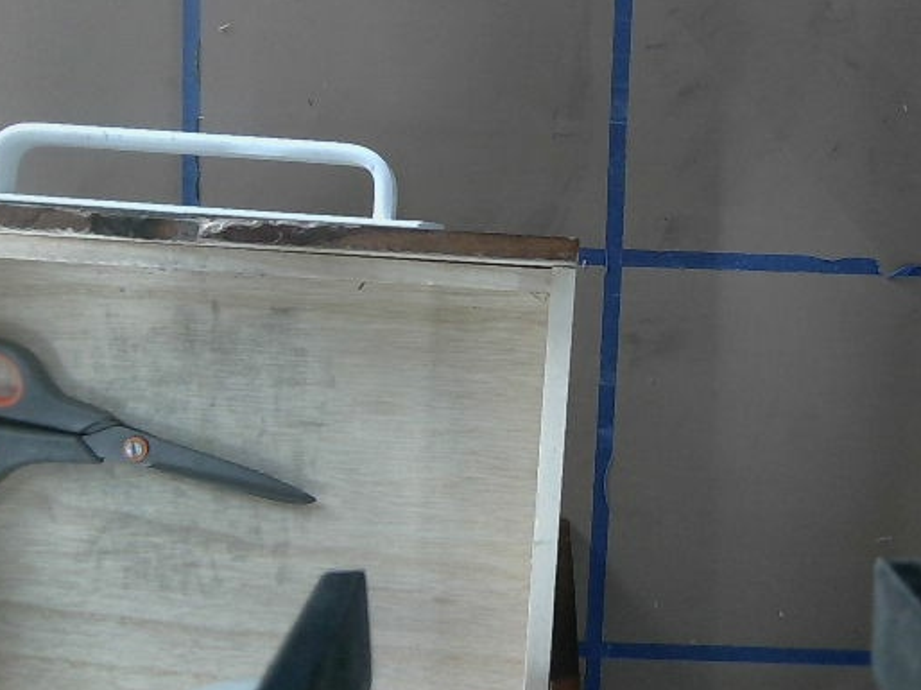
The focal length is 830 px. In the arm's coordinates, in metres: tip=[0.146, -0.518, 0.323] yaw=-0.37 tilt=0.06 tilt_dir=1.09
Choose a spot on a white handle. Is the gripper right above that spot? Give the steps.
White handle: at (18, 138)
Spot straight below the gripper: (576, 358)
Error right in the image ≈ -0.223 m
Error up in the image ≈ 0.113 m
Image right, in the arm's axes = (cos(yaw), sin(yaw)) = (cos(-0.37), sin(-0.37)) = (0.932, -0.362)
Image up, in the arm's axes = (-sin(yaw), cos(yaw)) = (0.362, 0.932)
Move = error right × image right + error up × image up = -0.223 × (0.932, -0.362) + 0.113 × (0.362, 0.932) = (-0.167, 0.186) m
New position = tip + move = (0.146, -0.518) + (-0.167, 0.186) = (-0.021, -0.332) m
Distance to move = √((-0.167)² + 0.186²) = 0.250 m
Lined up (within 0.02 m)? 0.250 ≥ 0.02, so no
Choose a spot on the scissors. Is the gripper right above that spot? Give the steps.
Scissors: at (31, 422)
Spot straight below the gripper: (576, 358)
Error right in the image ≈ -0.238 m
Error up in the image ≈ -0.005 m
Image right, in the arm's axes = (cos(yaw), sin(yaw)) = (cos(-0.37), sin(-0.37)) = (0.932, -0.362)
Image up, in the arm's axes = (-sin(yaw), cos(yaw)) = (0.362, 0.932)
Move = error right × image right + error up × image up = -0.238 × (0.932, -0.362) + (-0.005) × (0.362, 0.932) = (-0.224, 0.081) m
New position = tip + move = (0.146, -0.518) + (-0.224, 0.081) = (-0.078, -0.437) m
Distance to move = √((-0.224)² + 0.081²) = 0.238 m
Lined up (within 0.02 m)? 0.238 ≥ 0.02, so no
